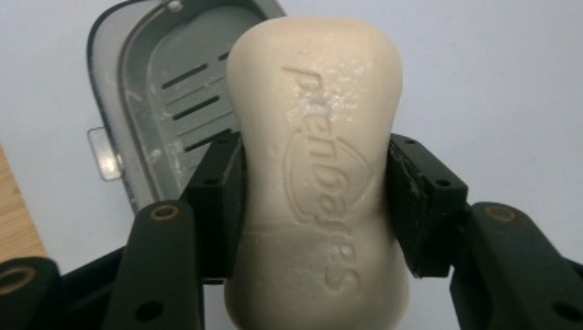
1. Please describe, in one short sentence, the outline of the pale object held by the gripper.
It is a rounded oblong that narrows towards the middle.
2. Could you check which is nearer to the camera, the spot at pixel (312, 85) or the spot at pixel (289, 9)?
the spot at pixel (312, 85)
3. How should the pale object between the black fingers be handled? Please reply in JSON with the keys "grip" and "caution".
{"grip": "Hold it gently but securely by its opposite sides.", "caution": "It may become slippery when wet, and excessive pressure could dent it."}
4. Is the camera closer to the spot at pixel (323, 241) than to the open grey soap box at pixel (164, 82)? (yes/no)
yes
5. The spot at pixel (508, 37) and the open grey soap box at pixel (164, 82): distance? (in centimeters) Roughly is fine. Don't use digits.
twenty centimetres
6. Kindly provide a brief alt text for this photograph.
Robotic gripper holding an embossed soap bar
